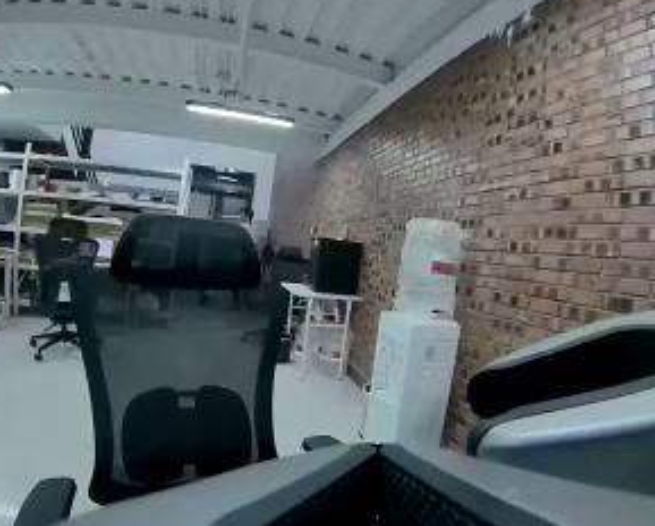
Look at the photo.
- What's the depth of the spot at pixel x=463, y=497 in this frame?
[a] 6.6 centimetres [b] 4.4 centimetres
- [a] 6.6 centimetres
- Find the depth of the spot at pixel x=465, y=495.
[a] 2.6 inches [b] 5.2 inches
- [a] 2.6 inches
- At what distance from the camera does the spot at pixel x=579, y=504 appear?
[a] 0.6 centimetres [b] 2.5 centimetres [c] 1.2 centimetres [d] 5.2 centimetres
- [d] 5.2 centimetres
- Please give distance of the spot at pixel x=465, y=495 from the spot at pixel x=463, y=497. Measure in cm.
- 0.1 centimetres
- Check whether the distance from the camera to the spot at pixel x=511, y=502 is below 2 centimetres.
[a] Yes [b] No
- [b] No
